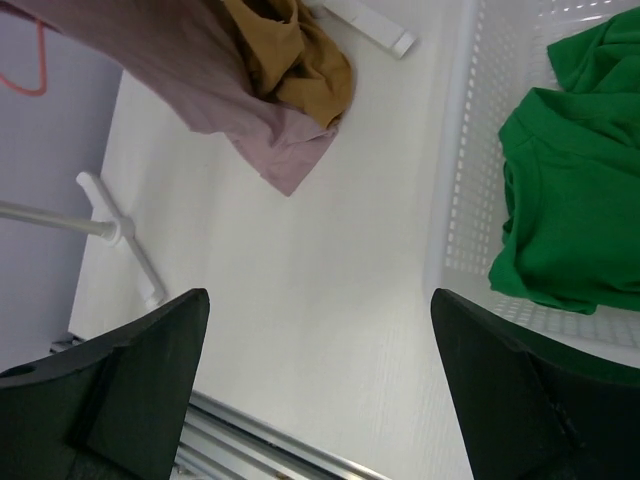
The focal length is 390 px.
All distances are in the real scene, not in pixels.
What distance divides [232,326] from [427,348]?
0.28m

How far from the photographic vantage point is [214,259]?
593 millimetres

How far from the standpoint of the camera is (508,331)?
9.8 cm

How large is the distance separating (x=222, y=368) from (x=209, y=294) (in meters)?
0.11

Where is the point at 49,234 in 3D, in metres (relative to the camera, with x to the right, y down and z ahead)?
(-0.548, -0.020, 0.773)

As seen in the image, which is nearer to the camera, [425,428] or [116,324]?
[425,428]

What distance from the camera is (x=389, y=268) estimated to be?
0.45 meters

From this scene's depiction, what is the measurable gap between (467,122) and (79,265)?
0.83 meters

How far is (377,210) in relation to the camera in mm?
465

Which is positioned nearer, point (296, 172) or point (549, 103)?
point (549, 103)

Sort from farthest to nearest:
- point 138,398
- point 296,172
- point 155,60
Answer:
point 296,172 > point 155,60 > point 138,398

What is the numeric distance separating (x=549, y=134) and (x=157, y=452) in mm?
364

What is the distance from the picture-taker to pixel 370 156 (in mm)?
481

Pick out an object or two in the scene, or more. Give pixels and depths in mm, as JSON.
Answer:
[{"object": "green garment", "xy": [570, 200], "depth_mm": 312}, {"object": "white basket", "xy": [450, 200], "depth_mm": 320}]

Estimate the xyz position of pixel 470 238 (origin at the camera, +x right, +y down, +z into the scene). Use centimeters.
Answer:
(12.9, -0.5, 34.3)

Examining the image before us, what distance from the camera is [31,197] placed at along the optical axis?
74.0 cm

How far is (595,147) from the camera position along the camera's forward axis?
0.31 metres

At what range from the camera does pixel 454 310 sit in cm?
12.4
